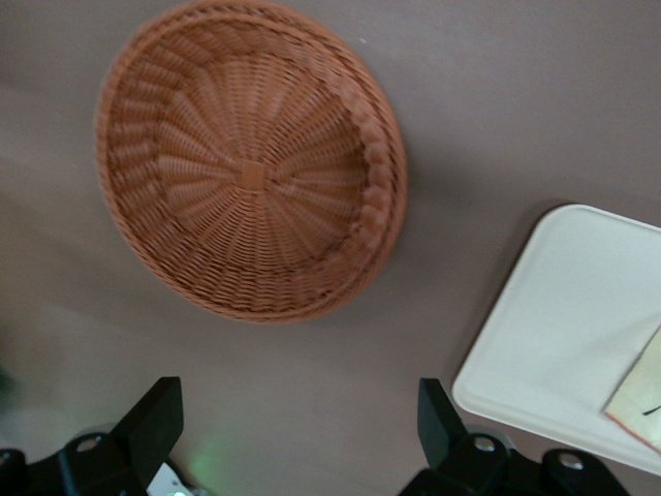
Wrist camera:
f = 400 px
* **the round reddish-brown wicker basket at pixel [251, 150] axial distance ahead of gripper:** 24.9 cm
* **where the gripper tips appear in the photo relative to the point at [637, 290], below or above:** below
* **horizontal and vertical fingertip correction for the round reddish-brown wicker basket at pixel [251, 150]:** 6.6 cm left, 11.3 cm up
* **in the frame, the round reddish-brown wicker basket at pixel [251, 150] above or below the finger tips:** above
